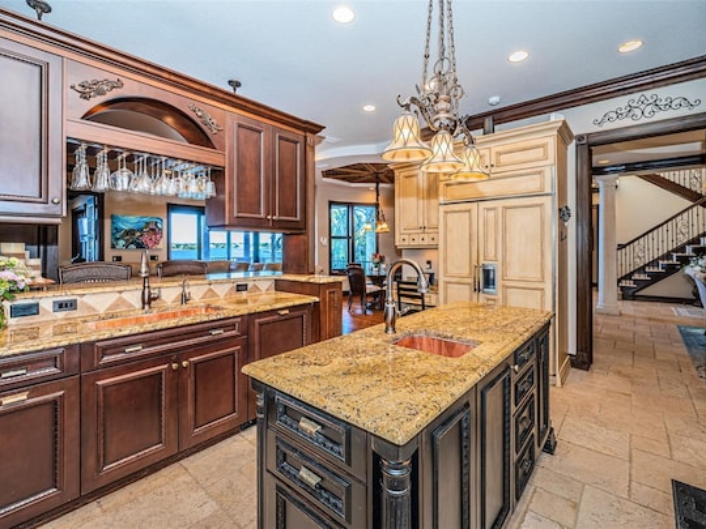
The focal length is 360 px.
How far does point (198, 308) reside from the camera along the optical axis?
2939 mm

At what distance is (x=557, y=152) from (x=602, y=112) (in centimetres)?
90

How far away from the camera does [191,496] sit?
205 centimetres

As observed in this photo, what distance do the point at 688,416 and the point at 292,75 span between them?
450 cm

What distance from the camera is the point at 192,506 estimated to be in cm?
197

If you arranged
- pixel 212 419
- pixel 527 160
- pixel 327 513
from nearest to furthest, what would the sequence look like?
pixel 327 513 < pixel 212 419 < pixel 527 160

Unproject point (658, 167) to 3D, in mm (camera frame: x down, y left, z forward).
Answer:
(-1468, -4635, 5246)

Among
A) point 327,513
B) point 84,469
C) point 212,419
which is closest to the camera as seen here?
point 327,513

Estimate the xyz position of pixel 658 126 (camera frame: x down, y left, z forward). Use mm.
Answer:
(-1334, -2942, 3329)

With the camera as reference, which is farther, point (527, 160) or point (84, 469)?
point (527, 160)

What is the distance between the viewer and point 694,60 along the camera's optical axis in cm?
303

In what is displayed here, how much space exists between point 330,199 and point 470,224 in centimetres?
599

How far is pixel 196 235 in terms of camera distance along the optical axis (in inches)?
313

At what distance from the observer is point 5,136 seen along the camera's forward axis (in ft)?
6.66

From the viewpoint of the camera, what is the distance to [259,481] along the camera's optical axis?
133cm

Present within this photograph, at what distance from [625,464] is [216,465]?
103 inches

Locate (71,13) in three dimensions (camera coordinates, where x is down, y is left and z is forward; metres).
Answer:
(-1.72, 1.92, 2.52)

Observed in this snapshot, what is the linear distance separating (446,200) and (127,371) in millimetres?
3344

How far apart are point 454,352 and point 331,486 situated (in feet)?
3.09

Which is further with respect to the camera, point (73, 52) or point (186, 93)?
point (186, 93)

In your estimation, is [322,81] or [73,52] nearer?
[73,52]

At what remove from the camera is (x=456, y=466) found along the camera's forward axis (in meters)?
1.21

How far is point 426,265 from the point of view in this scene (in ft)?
17.9
